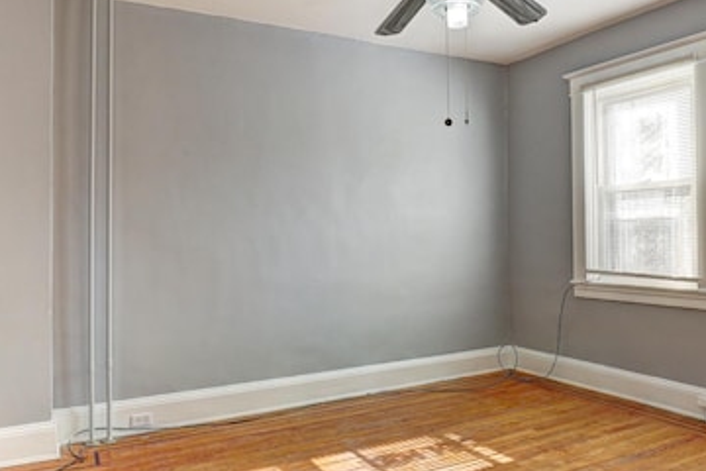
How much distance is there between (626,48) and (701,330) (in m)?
1.93

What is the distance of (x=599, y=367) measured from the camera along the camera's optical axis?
414 centimetres

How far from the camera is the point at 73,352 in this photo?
3.39m

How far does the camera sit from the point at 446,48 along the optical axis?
4461mm

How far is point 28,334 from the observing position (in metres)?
3.09

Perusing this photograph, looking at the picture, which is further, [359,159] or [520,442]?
[359,159]

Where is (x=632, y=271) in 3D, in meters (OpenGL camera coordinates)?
(1.96, -0.25, -3.99)

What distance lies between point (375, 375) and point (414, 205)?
4.39 ft

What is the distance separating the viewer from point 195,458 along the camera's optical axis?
3094mm

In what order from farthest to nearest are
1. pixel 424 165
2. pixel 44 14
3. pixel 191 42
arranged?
pixel 424 165, pixel 191 42, pixel 44 14

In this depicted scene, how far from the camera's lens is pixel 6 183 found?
3.03 metres

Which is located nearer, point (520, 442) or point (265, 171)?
point (520, 442)

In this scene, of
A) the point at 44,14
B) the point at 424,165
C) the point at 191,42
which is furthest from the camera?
the point at 424,165

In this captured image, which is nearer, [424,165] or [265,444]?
[265,444]

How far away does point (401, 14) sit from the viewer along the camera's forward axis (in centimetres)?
277

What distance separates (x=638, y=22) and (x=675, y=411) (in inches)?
101

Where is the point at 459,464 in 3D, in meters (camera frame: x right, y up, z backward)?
(0.55, -1.17, -2.96)

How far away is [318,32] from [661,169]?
8.29 ft

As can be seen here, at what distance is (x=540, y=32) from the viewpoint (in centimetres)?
415

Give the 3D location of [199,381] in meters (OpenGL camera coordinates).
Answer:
(-0.97, -0.92, -3.69)

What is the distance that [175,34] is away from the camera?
143 inches

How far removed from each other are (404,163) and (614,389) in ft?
7.30

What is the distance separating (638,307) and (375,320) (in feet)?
6.02
